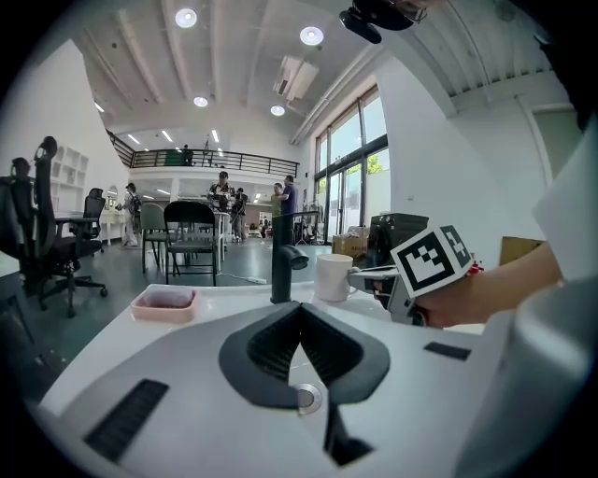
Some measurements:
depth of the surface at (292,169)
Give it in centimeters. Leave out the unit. 588.8
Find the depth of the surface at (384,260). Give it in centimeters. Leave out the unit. 139.0
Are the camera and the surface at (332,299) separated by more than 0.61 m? nope
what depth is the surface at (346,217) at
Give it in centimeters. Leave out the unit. 367.3
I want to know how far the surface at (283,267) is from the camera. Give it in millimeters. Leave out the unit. 261
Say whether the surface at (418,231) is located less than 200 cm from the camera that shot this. yep
